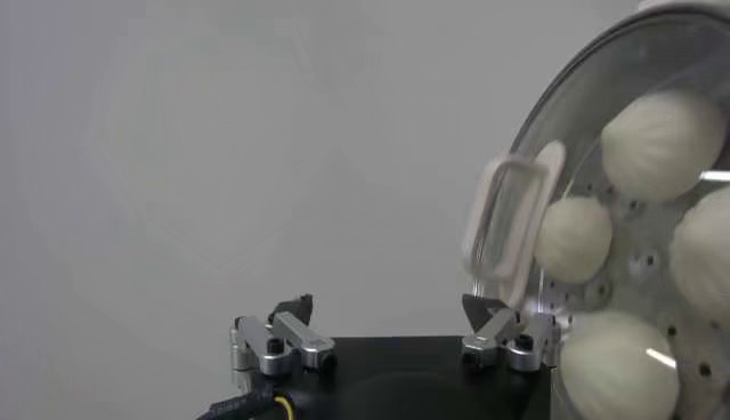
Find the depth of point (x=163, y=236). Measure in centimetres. Close to 56.6 centimetres.
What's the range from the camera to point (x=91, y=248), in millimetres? Around 566 millimetres.
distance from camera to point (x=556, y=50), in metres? 0.560 metres or so.
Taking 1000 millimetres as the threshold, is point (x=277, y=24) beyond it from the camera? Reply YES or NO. NO
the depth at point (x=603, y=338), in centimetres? Roughly 24.0 centimetres.
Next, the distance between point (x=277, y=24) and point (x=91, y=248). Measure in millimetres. 439 millimetres
